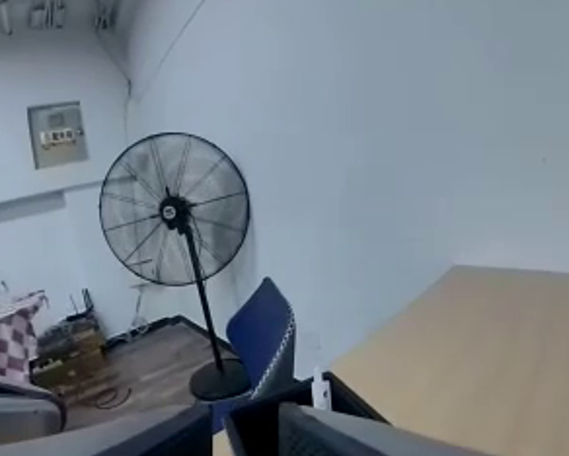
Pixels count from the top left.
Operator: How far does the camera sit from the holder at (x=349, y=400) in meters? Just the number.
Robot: 0.18
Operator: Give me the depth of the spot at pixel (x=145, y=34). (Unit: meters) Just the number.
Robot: 1.88
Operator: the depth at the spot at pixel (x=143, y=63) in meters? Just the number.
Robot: 2.00
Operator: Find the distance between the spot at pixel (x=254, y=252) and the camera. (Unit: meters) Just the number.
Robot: 1.44
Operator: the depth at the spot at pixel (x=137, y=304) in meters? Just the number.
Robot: 2.36
